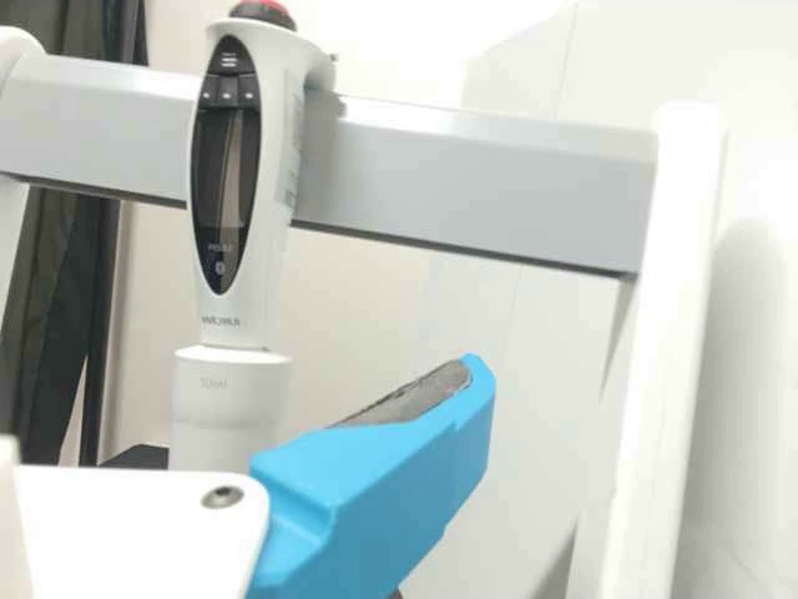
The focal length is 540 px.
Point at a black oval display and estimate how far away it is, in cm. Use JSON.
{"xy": [226, 146], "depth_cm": 16.4}
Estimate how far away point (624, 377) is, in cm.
17.5
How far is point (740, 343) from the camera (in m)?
0.202
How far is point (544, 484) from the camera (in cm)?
28.8
